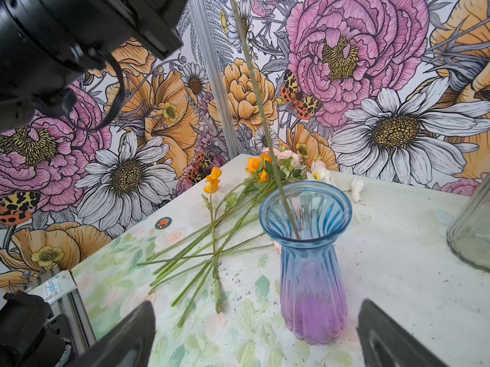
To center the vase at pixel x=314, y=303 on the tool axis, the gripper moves 7.7 centimeters right and 15.0 centimeters down.
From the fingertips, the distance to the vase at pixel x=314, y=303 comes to 20.5 centimeters.
